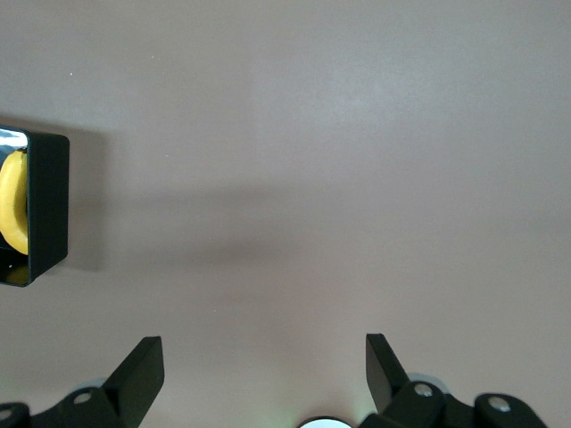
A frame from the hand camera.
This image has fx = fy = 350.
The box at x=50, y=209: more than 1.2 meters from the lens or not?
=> No
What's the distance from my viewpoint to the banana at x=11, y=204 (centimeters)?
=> Depth: 51.4 centimeters.
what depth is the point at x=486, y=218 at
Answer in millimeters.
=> I'd say 577 millimeters.
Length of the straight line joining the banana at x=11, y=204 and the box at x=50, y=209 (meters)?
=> About 0.050 meters.
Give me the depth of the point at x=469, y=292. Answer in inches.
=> Roughly 24.0 inches from the viewpoint.
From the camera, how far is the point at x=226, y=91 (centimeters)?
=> 55.1 centimeters.
